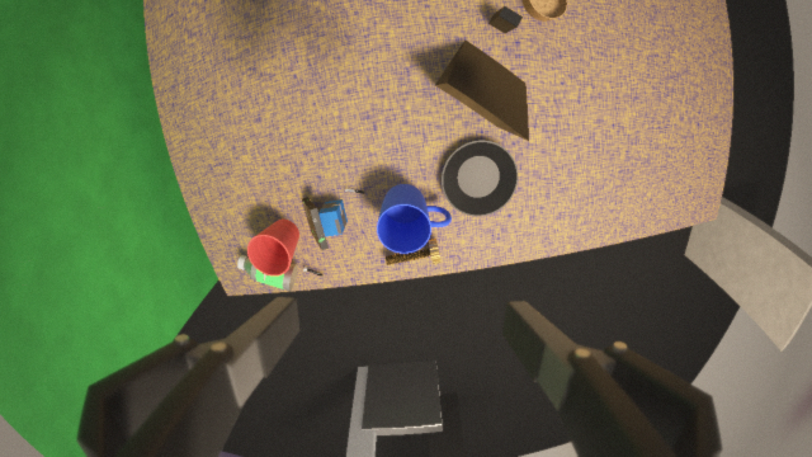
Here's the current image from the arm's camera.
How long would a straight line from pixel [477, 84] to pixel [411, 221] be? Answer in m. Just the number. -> 0.281
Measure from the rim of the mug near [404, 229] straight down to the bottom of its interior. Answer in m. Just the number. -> 0.102
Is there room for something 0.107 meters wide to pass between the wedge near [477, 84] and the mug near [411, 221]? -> yes
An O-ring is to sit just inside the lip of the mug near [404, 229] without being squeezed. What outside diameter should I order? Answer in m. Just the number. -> 0.080
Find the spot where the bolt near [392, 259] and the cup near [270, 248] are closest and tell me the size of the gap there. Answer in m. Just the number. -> 0.175
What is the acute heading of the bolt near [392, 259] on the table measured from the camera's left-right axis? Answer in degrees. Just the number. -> 13
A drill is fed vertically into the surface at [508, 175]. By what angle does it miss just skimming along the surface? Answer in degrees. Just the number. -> 59
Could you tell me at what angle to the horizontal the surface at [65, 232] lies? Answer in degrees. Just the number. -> 90
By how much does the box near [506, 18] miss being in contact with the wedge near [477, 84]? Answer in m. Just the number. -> 0.048
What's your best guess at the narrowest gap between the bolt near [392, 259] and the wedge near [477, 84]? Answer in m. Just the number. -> 0.234
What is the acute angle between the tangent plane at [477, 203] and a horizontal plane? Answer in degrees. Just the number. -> 30
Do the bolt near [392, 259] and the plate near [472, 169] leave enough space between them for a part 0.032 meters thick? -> yes
